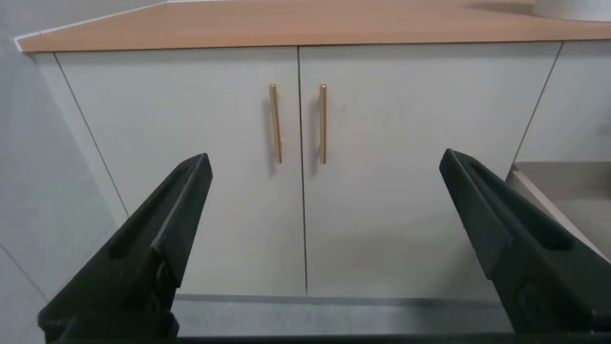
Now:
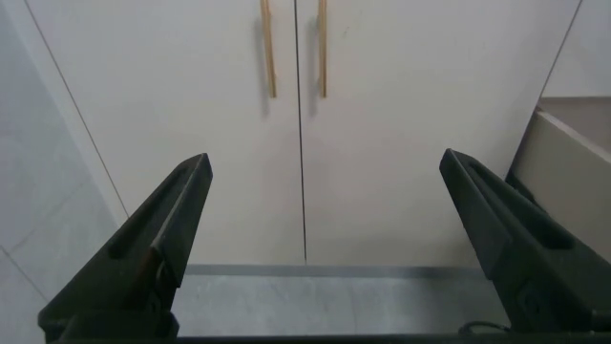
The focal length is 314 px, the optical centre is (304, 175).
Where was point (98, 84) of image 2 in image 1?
[124, 147]
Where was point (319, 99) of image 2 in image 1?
[320, 164]
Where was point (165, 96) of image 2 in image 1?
[183, 157]
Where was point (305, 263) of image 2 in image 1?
[306, 294]
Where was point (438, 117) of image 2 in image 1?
[425, 176]
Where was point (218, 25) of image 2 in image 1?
[231, 103]
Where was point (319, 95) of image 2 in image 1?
[320, 160]
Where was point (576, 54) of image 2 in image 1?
[544, 128]
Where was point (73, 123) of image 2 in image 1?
[100, 177]
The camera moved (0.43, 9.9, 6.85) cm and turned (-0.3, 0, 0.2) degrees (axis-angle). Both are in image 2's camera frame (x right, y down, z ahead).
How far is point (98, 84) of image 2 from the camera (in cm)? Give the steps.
Match in image 1: (124, 147)
Lens distortion: small
Corrected for the turn = (124, 147) rotated by (0.3, 0, -0.2) degrees = (124, 146)
Shift in y = 146 − 84 = 62 px
Pixels from centre = 146 − 175 = -29 px
Depth = (focal length × move down − pixels from centre × move ahead) ÷ shift = (314 × 9.9 − (-29) × 6.85) ÷ 62 = (3108.6 − (-198.65)) ÷ 62 = 3307.25 ÷ 62 = 53.3 cm
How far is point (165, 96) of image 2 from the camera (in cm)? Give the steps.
Match in image 1: (183, 157)
Lens distortion: small
Corrected for the turn = (183, 157) rotated by (0.3, 0, -0.2) degrees = (183, 156)
Shift in y = 156 − 96 = 60 px
Pixels from centre = 156 − 175 = -19 px
Depth = (focal length × move down − pixels from centre × move ahead) ÷ shift = (314 × 9.9 − (-19) × 6.85) ÷ 60 = (3108.6 − (-130.15)) ÷ 60 = 3238.75 ÷ 60 = 54.0 cm
